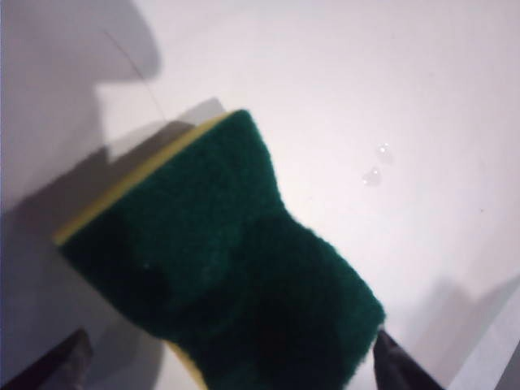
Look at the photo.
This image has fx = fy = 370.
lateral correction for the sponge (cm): 1.3 left
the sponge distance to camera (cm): 10.8
